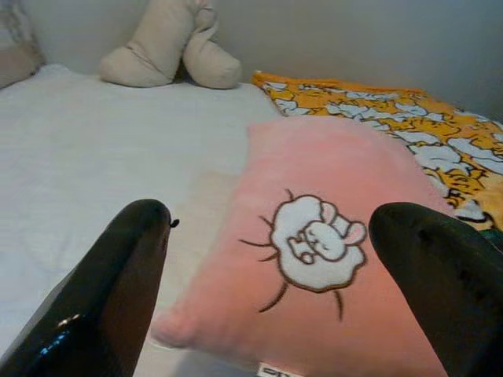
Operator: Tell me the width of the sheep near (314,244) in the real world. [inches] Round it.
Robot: approximately 3 in
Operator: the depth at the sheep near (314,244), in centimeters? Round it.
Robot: approximately 23 cm
